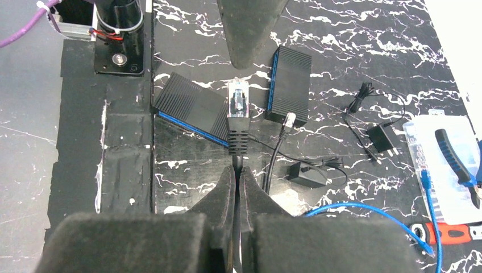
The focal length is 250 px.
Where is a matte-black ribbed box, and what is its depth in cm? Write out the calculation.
Location: (291, 62)
Endpoints: (270, 83), (309, 89)
Apparent size = sqrt((309 - 270)^2 + (89 - 83)^2) = 39 px
Real size ≈ 7.0 cm
Depth = focal length * real size / apparent size = 250 * 7.0 / 39 = 44.9 cm
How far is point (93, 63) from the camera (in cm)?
36.6
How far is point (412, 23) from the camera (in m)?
0.62
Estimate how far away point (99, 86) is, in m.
0.36
